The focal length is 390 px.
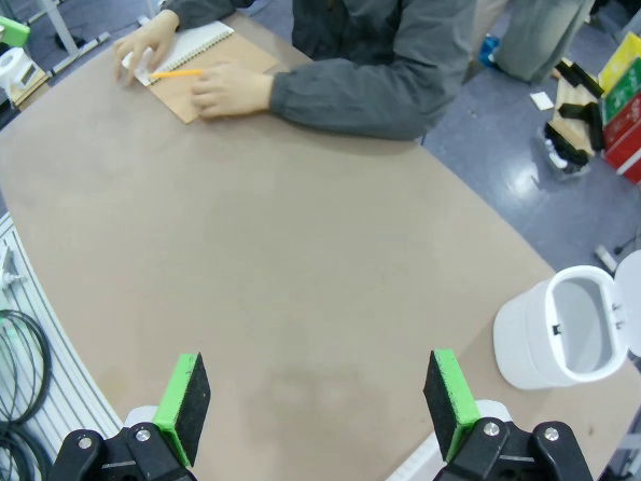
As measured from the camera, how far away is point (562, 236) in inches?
61.52

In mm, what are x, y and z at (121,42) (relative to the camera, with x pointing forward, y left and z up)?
(604, 374, 374)

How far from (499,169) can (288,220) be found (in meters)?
1.463

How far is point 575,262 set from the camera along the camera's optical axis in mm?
1518

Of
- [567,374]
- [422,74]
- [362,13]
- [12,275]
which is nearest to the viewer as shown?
[567,374]

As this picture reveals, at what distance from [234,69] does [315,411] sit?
0.504 meters

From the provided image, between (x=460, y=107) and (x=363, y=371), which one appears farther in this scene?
(x=460, y=107)

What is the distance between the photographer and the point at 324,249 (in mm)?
526

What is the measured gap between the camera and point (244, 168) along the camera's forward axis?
0.571 metres

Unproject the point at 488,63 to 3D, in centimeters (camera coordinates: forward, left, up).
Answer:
(194.6, -95.8, 102.2)

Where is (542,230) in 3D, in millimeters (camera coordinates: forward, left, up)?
(1568, -997, 51)

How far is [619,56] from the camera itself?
178.8 cm

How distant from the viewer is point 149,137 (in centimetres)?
58.9

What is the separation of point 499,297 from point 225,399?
1.287 feet

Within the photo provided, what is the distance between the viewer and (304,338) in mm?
480

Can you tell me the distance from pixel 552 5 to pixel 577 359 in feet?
5.616

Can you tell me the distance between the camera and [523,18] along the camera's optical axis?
1.558 meters

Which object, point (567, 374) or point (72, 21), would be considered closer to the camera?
point (567, 374)

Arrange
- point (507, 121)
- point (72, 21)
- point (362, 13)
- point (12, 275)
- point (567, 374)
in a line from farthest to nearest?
1. point (72, 21)
2. point (507, 121)
3. point (12, 275)
4. point (362, 13)
5. point (567, 374)

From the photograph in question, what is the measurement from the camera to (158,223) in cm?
53.3

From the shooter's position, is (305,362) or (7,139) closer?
(305,362)

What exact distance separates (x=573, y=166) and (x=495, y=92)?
1.947ft

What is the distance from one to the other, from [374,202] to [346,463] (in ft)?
1.163
